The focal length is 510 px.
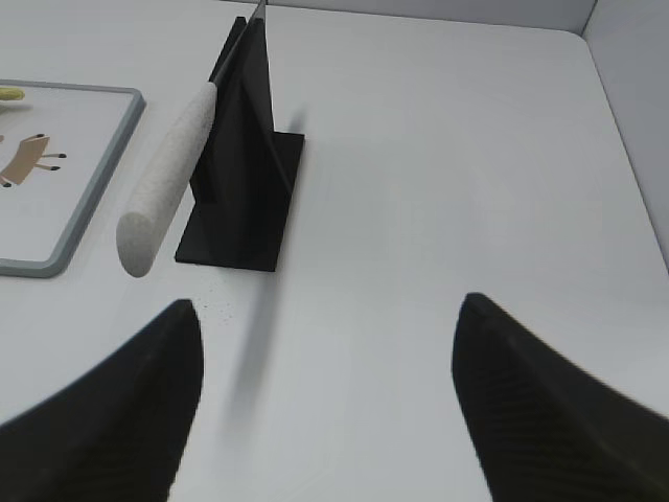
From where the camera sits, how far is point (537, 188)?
0.469 metres

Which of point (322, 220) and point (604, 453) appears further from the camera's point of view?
point (322, 220)

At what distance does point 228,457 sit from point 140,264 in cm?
14.6

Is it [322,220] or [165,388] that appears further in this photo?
[322,220]

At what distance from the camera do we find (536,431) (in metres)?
0.082

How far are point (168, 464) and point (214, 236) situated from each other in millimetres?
284

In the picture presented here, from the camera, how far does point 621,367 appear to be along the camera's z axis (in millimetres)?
365

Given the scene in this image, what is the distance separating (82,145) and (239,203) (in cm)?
18.6

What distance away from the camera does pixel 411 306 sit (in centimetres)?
38.8

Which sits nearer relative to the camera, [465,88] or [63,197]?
[63,197]

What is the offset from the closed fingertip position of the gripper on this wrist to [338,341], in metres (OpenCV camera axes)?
(0.002, 0.054, 0.247)

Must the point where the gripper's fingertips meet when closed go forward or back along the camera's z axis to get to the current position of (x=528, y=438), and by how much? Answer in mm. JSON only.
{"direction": "back", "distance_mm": 36}

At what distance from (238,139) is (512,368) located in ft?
1.023

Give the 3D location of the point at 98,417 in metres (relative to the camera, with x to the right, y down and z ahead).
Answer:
(-0.034, 0.026, 0.073)

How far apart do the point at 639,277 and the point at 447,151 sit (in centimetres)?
19.5

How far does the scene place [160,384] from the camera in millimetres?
94

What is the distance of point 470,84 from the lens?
0.562 meters

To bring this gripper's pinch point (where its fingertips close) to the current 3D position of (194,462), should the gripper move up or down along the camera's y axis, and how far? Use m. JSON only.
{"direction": "down", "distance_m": 0.116}

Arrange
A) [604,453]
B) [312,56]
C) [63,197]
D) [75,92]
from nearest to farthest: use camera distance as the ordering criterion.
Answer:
[604,453] < [63,197] < [75,92] < [312,56]

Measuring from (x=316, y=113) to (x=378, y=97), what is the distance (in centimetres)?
7.1

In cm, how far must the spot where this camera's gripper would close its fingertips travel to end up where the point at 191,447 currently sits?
24.5

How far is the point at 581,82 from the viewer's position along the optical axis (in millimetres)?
570

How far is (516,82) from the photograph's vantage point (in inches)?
22.30

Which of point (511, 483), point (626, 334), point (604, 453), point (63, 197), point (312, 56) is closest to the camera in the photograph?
point (604, 453)

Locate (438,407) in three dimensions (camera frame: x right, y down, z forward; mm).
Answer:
(68, 117, 343)

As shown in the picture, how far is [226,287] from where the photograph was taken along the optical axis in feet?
1.289

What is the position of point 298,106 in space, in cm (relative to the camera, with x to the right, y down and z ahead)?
(-3.9, -12.9, 52.8)
